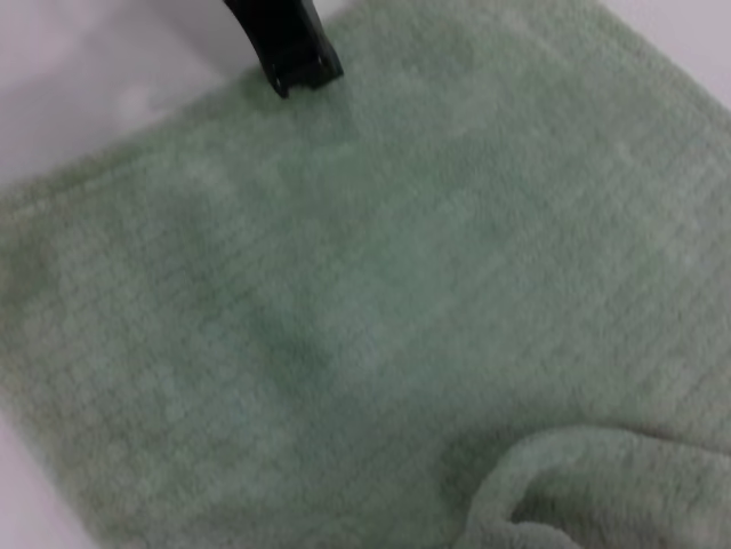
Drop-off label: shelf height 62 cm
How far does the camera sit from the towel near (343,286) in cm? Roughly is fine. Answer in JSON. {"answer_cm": 31}
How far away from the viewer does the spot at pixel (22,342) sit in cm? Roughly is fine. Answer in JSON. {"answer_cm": 28}
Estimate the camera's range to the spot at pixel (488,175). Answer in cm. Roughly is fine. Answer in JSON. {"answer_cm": 35}
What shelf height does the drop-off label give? The label gives a shelf height of 62 cm.
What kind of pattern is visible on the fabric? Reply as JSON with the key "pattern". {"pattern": "grid-like"}
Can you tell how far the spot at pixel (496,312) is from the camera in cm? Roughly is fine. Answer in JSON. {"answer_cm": 32}
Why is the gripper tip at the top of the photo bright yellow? It isn't bright yellow; the gripper tip is black.
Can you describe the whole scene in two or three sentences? A soft, grey-green cloth is spread over a pale, smooth surface, filling most of the view. One part of it is folded over at the bottom right. A black gripper tip reaches in from the top edge.
